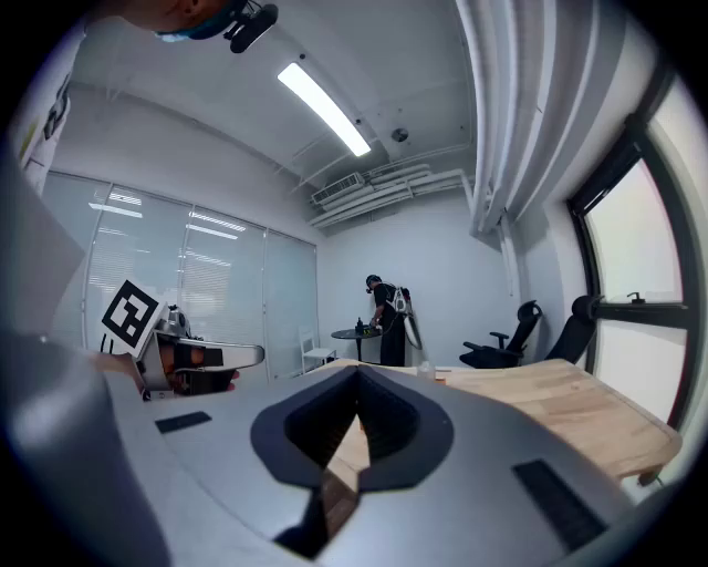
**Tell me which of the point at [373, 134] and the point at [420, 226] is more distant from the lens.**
point at [420, 226]

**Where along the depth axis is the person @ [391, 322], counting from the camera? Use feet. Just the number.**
6.7

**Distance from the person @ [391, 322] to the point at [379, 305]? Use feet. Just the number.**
0.9

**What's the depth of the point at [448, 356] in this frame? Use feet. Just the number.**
6.6

